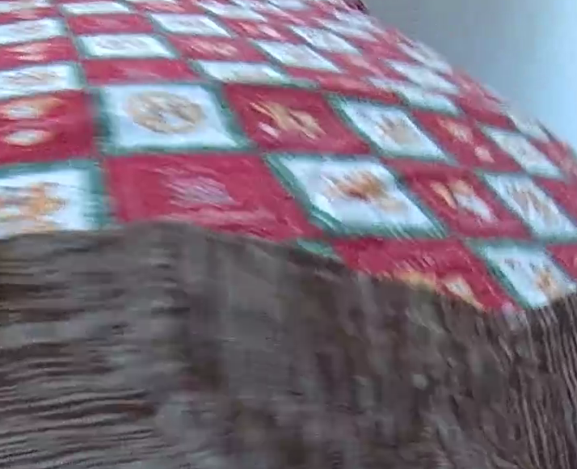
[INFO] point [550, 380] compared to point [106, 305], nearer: Point [106, 305].
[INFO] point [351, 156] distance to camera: 0.340m.
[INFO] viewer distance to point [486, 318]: 0.208m.
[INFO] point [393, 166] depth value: 0.347m.
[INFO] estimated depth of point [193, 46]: 0.484m.
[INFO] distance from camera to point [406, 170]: 0.349m.
